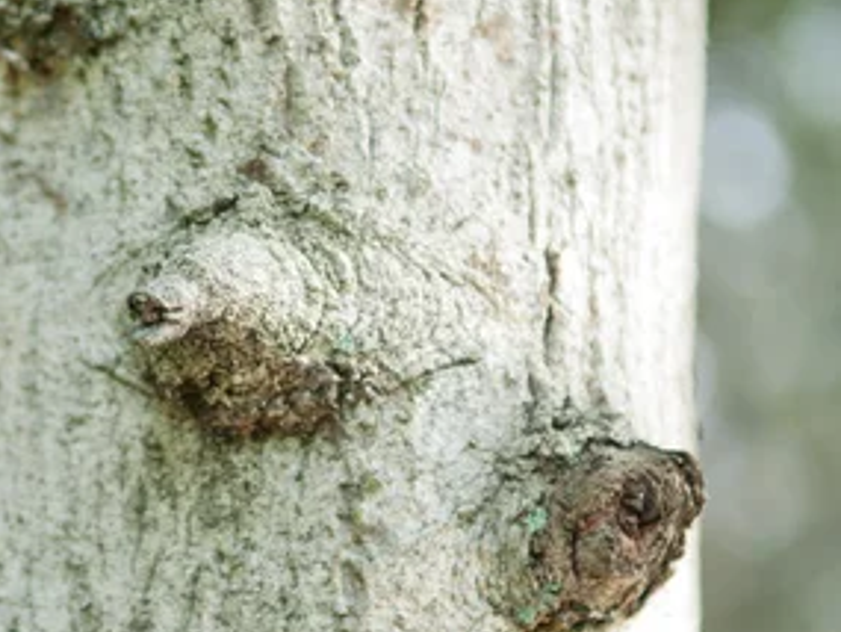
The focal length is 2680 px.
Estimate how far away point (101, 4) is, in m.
0.46
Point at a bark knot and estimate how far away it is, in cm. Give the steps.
Pixel: (290, 314)
Edges: (131, 320), (467, 302)
Span in the image = √((467 - 131)² + (320 - 302)²) = 336 px
Physical span ≈ 5.4 cm
Depth = focal length × physical span / span in the image = 2680 × 5.4 / 336 = 43.1 cm
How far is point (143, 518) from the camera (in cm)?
44.1
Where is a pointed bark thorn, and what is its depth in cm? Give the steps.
Pixel: (237, 332)
Edges: (178, 249), (308, 429)
Span in the image = √((308 - 178)² + (429 - 249)²) = 222 px
Physical span ≈ 3.5 cm
Depth = focal length × physical span / span in the image = 2680 × 3.5 / 222 = 42.3 cm
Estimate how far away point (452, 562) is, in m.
0.43
